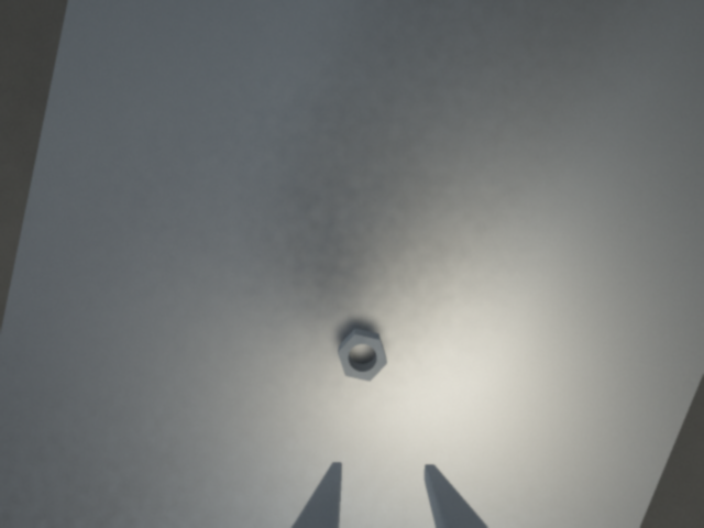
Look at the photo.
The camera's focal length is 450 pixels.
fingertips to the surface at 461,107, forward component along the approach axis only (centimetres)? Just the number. 6.5
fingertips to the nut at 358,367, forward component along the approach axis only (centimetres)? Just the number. 6.2
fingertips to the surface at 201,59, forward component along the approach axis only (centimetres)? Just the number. 6.6
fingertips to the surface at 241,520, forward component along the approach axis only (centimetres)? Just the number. 7.1
